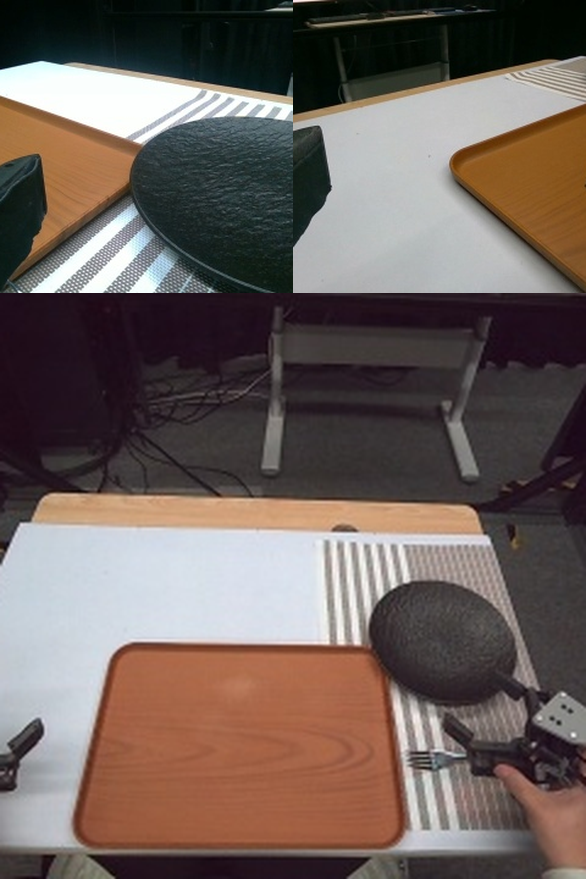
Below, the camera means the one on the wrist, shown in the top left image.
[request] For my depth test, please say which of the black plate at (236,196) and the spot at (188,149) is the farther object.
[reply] the spot at (188,149)
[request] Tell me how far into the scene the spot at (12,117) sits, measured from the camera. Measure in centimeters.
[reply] 36.8 centimeters
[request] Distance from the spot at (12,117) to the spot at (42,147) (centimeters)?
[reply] 11.1 centimeters
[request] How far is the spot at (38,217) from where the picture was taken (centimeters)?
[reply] 8.2 centimeters
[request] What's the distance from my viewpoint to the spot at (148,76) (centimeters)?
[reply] 60.1 centimeters
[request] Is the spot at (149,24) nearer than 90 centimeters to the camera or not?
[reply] no
